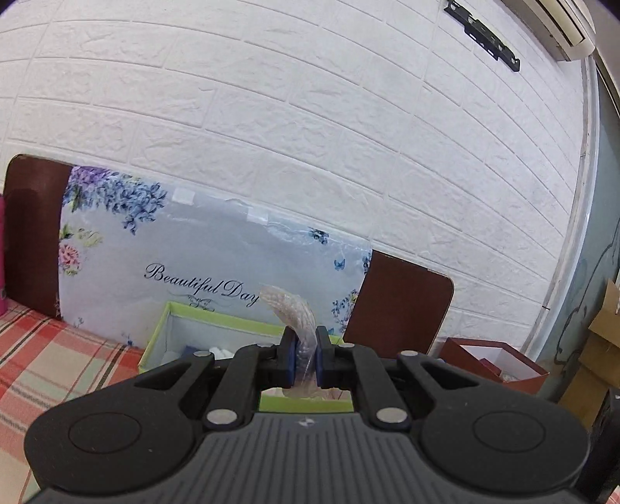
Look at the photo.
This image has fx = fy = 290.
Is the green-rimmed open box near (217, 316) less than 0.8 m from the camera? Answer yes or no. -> Yes.
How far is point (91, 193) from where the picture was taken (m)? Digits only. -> 0.316
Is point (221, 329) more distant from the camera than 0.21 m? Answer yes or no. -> Yes.
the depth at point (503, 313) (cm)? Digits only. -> 61.5
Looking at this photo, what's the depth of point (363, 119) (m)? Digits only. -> 0.402
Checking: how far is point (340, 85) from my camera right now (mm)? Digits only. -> 378
